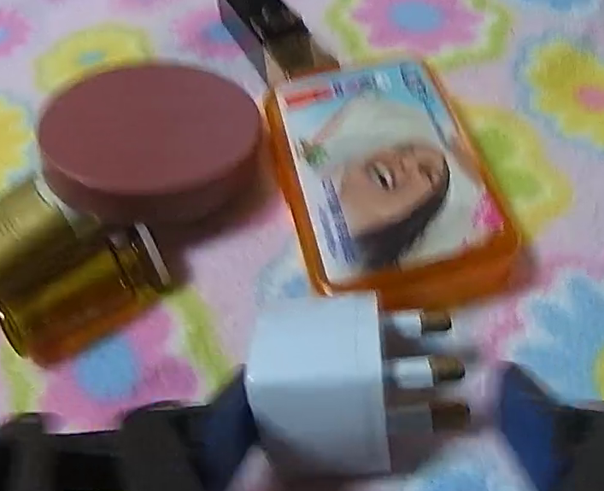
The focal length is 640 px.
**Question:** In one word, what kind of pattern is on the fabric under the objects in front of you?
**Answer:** Floral

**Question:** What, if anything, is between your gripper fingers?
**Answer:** A white plug adapter is between your fingers, though it isn't clear that they have closed on it.

**Question:** Looking at this photo, what's the depth of pixel x=538, y=135? Tell me briefly.
**Answer:** Estimated at 211 millimetres.

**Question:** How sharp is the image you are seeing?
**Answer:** Somewhat blurry and soft

